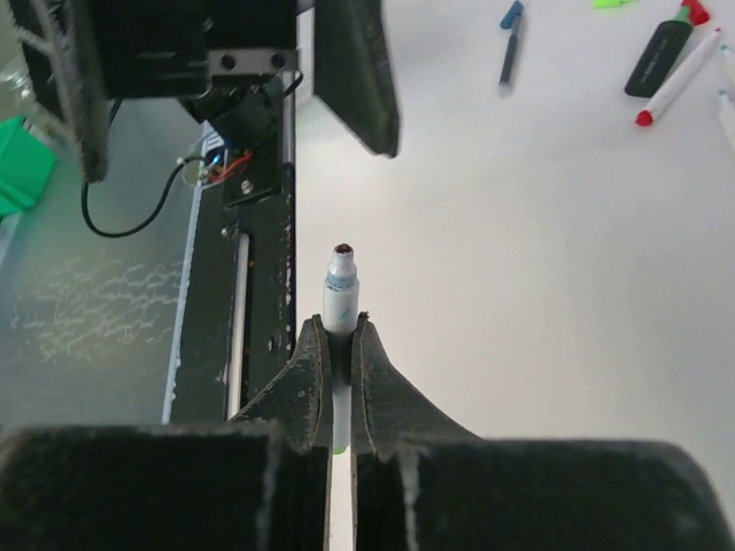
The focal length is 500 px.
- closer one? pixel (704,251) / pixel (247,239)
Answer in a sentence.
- Measured from the camera, the closer of pixel (704,251) and pixel (247,239) is pixel (704,251).
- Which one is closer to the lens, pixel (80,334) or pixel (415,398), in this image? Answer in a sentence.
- Comparing how far pixel (80,334) and pixel (415,398) are from the camera, the nearer is pixel (415,398).
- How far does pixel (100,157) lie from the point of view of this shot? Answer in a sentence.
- Relative to the camera, pixel (100,157) sits at a depth of 0.119 m.
